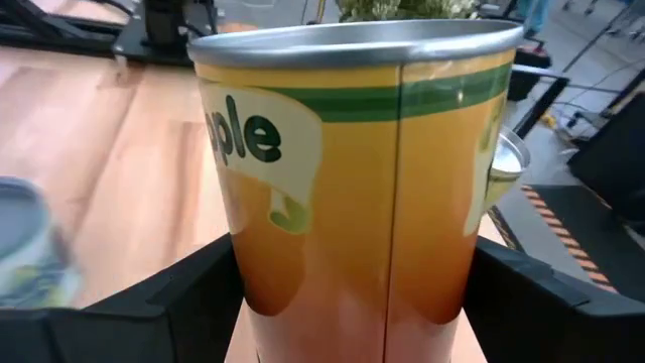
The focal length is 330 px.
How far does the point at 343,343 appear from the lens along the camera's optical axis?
0.08 metres

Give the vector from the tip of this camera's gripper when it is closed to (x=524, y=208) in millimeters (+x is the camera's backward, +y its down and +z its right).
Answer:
(-1582, 117, 1047)

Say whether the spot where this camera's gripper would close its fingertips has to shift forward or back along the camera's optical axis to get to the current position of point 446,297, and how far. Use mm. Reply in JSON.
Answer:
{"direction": "back", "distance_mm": 29}

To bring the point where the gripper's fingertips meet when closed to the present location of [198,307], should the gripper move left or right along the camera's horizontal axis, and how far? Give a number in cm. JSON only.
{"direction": "left", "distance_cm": 3.6}

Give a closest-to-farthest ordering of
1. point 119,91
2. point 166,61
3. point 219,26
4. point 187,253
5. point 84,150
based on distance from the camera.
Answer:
point 187,253
point 84,150
point 119,91
point 166,61
point 219,26

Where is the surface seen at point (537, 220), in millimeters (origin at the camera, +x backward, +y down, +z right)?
(-1644, 193, 1095)

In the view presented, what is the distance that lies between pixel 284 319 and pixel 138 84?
0.45 m

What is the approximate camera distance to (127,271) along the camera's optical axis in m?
0.26

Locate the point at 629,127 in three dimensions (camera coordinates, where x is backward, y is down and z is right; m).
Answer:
(-1.701, -0.287, 1.615)

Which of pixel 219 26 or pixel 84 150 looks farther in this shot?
pixel 219 26

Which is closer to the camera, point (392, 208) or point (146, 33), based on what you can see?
point (392, 208)

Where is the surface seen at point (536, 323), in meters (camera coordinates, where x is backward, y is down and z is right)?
(-0.068, 0.030, 0.045)

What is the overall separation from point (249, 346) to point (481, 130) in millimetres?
240

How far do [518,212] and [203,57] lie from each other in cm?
190.5

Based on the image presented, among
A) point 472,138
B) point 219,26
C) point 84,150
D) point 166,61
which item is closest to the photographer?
point 472,138

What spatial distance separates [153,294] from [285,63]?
0.05 meters

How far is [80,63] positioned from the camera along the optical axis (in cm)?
43.7

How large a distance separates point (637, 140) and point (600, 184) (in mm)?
287

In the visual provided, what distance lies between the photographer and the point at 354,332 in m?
0.08

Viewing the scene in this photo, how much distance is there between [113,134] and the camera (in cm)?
36.1

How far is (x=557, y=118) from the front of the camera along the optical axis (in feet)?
8.16

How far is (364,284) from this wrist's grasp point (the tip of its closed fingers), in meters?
0.04

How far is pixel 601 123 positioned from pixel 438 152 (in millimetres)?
2854

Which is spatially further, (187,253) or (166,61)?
(166,61)

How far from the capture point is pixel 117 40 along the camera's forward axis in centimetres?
44.8

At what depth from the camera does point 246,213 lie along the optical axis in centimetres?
7.4

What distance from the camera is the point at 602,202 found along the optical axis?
6.091 ft
